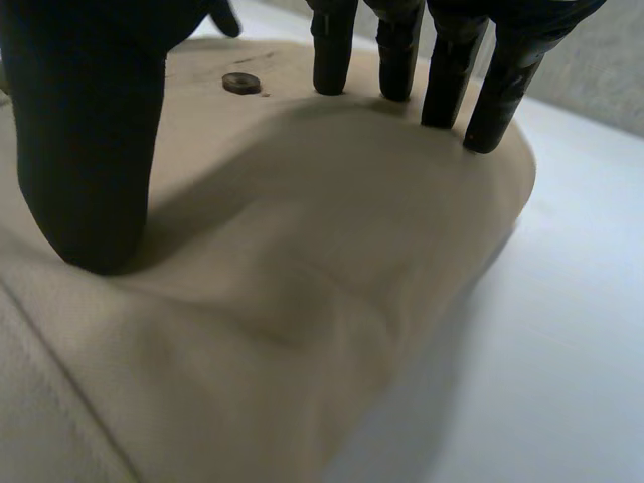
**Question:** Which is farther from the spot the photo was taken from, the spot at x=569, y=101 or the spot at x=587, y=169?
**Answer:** the spot at x=569, y=101

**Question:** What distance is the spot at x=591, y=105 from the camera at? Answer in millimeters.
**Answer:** Its depth is about 506 mm.

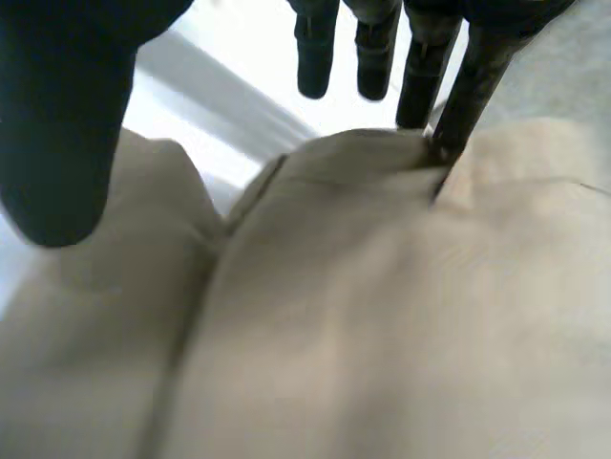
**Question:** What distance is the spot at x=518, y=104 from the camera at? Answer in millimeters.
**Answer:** Its depth is about 721 mm.

